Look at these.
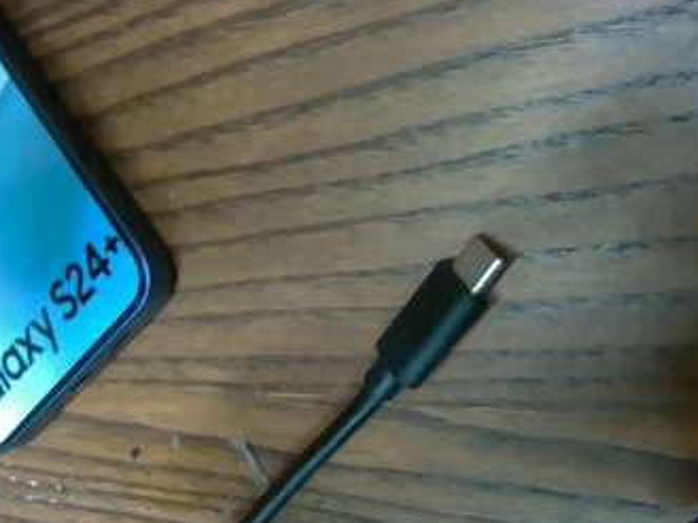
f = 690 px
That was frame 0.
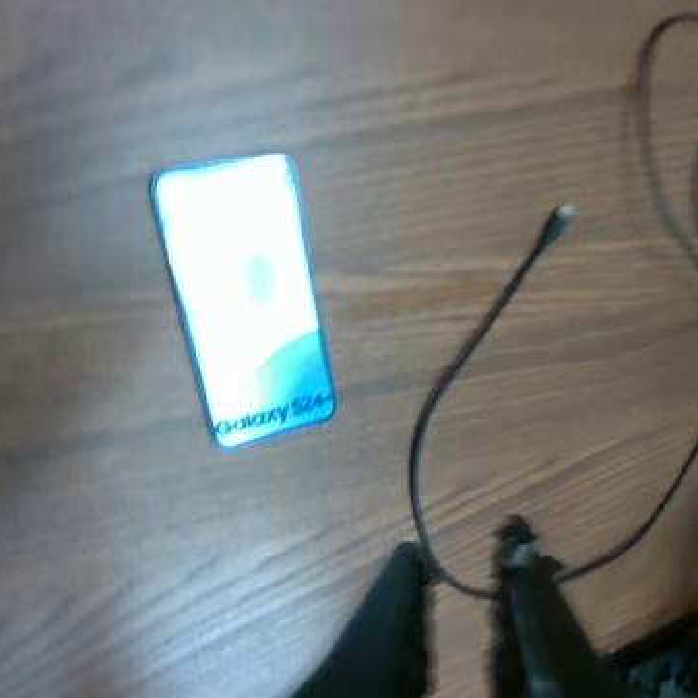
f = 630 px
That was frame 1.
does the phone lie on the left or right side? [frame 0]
left
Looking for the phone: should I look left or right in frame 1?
left
